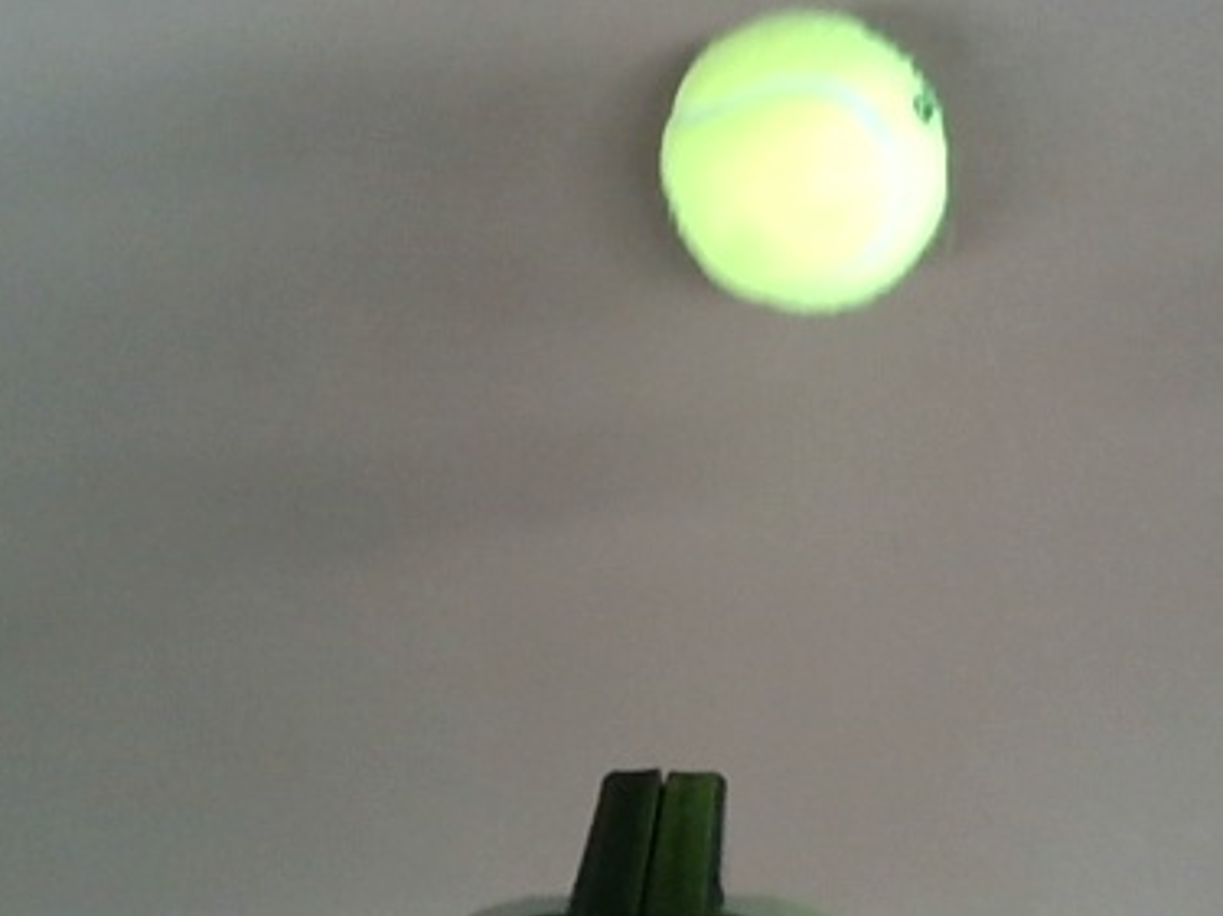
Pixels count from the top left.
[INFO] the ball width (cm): 6.6
